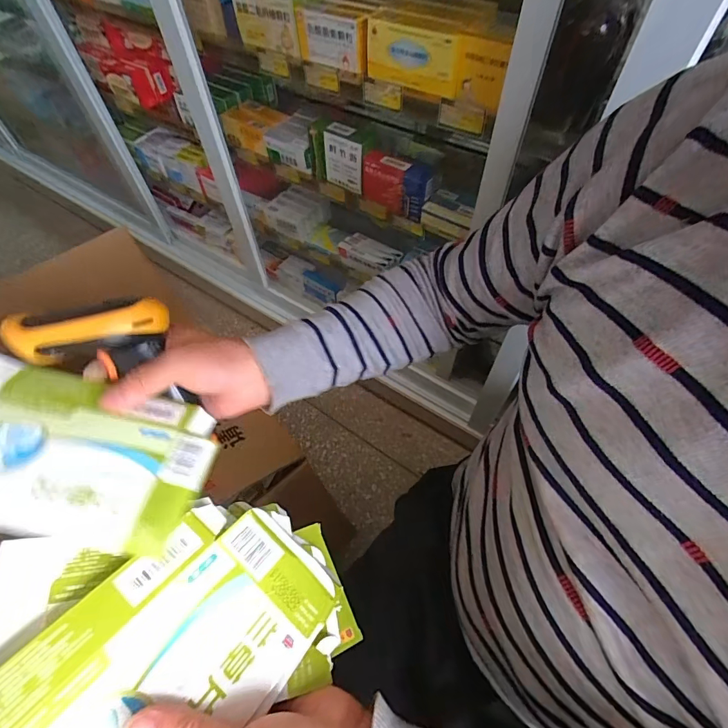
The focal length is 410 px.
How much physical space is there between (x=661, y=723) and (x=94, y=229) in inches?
78.86

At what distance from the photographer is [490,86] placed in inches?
21.47

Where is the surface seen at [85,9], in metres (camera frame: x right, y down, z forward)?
(-0.615, -0.782, 0.895)

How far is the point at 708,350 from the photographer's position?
176mm

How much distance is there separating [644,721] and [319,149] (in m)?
0.860

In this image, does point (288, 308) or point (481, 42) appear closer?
point (481, 42)

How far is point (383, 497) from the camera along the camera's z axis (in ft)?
3.360

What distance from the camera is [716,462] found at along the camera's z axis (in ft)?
0.572

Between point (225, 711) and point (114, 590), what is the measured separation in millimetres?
96

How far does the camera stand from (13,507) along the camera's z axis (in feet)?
0.821

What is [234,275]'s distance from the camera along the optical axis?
130.7cm

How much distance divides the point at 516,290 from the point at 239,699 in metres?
0.322

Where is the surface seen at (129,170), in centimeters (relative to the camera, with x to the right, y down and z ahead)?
(-71.0, -58.7, 123.0)

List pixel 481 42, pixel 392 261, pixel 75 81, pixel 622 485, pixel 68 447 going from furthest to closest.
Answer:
pixel 75 81 → pixel 392 261 → pixel 481 42 → pixel 68 447 → pixel 622 485

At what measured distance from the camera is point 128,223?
57.83 inches

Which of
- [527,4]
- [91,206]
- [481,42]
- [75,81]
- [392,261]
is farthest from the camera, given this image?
[91,206]

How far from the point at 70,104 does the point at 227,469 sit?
3.805 feet

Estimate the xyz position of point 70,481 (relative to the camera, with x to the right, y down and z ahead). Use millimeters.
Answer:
(-194, 78, 268)

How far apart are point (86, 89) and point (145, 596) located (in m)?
1.275

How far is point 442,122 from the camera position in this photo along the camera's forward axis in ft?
1.959

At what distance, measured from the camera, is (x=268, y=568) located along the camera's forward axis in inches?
11.08

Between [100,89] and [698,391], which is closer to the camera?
[698,391]

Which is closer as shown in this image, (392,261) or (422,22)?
(422,22)
